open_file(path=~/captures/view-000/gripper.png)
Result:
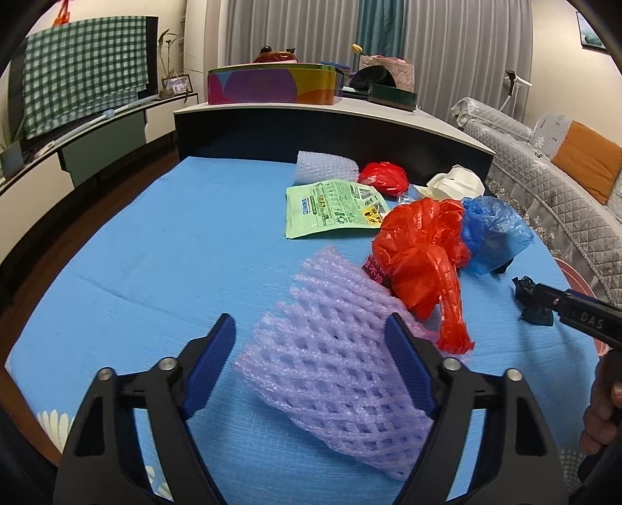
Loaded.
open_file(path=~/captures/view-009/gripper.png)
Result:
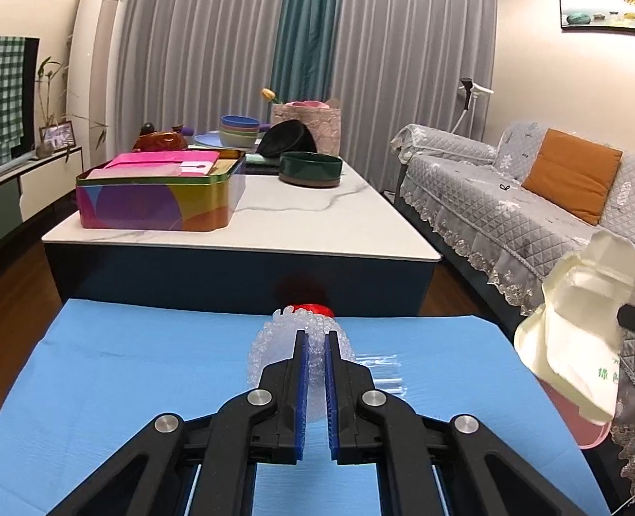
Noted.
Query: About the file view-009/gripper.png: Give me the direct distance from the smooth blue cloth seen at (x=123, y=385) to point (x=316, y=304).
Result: 25.9 centimeters
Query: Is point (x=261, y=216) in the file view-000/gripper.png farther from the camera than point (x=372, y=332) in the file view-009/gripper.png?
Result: no
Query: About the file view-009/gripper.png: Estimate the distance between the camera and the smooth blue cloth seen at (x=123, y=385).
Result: 25.3 centimeters
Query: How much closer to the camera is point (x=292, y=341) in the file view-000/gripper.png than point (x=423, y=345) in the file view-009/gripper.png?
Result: 27.6 centimeters
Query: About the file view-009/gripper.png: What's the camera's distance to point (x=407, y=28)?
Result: 168.5 centimeters
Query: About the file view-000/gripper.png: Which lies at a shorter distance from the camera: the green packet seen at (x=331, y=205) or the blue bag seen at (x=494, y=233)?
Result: the blue bag
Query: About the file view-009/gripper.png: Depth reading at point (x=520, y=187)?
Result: 128.7 centimeters
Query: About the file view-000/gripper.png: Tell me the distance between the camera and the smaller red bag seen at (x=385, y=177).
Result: 31.0 centimeters
